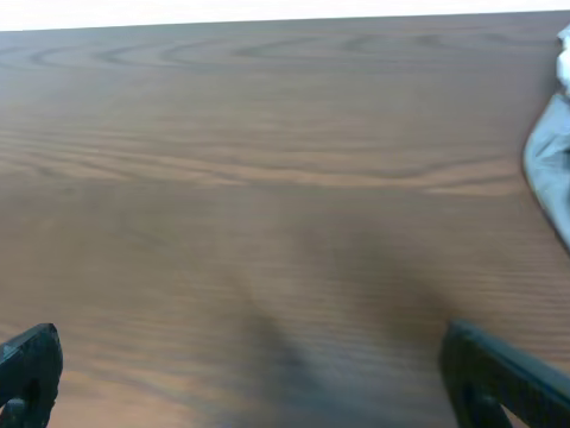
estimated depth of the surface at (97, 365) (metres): 0.219
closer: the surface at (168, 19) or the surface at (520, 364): surface at (520, 364)
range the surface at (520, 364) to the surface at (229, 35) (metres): 0.540
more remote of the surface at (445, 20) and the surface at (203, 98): surface at (445, 20)
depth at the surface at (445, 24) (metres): 0.512
